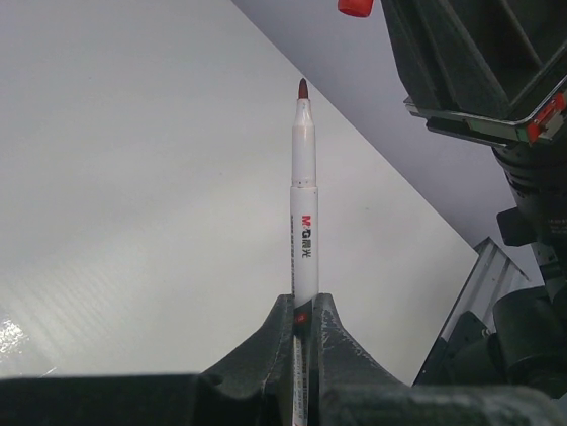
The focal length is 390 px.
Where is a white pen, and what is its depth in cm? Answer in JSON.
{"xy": [304, 192], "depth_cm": 14.0}
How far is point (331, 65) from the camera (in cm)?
67.5
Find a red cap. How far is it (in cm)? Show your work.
Location: (356, 7)
Endpoints: (338, 3), (372, 3)
Apparent size = 372 - 338 = 34 px
True size ≈ 1.1 cm
Distance from the camera = focal length · true size / apparent size = 390 · 1.1 / 34 = 12.6 cm
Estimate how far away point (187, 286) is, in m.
0.330
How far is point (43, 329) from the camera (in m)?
0.257
